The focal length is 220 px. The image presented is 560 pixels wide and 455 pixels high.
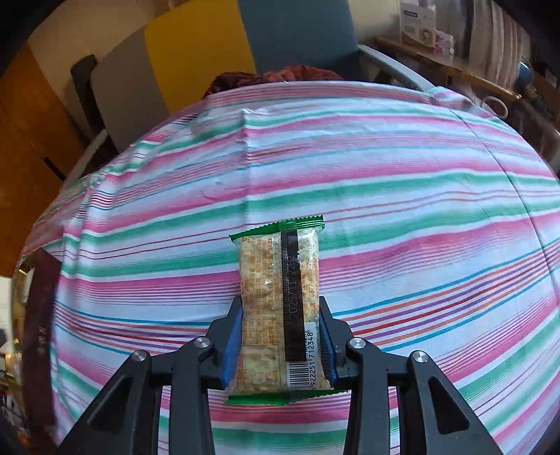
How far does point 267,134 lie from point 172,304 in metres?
0.204

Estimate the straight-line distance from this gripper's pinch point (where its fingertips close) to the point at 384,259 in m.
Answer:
0.078

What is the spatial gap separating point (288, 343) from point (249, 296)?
0.032m

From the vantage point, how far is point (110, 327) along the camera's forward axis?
0.149 metres

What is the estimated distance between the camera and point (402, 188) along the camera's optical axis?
0.161 meters

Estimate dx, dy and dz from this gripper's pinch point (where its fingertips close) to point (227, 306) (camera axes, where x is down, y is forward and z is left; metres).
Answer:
(0.007, 0.015, 0.037)

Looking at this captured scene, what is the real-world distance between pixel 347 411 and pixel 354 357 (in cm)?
6.1

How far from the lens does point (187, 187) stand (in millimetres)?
213

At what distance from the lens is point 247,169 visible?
20.6cm

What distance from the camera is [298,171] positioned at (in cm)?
19.0

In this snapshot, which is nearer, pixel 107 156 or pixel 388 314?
pixel 388 314

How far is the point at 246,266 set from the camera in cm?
11.8

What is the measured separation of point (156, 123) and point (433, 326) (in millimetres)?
1017

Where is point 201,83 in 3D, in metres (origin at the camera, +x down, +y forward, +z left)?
(-0.584, 0.584, 0.279)

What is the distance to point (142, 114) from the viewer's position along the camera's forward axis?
25.54 inches

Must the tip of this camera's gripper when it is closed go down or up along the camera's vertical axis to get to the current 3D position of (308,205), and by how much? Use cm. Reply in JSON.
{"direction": "up", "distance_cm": 6.8}

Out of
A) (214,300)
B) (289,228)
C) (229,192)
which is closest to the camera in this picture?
(289,228)

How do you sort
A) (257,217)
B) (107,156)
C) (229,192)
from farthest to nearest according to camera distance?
1. (107,156)
2. (229,192)
3. (257,217)

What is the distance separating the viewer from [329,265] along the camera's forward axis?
14.4 centimetres

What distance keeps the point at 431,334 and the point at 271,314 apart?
0.106 metres

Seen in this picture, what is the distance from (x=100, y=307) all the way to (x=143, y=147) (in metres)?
0.261

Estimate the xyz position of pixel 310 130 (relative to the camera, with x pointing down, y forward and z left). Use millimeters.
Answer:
(-130, 219, -37)

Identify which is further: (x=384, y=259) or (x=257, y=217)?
(x=257, y=217)

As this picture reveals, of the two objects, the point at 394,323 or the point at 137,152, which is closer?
the point at 394,323

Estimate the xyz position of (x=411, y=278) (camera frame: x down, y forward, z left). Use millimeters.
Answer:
(23, 126, -91)

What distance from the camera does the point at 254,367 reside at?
0.311 feet

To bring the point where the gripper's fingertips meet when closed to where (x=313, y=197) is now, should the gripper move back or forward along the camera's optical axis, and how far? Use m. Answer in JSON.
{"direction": "forward", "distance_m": 0.044}
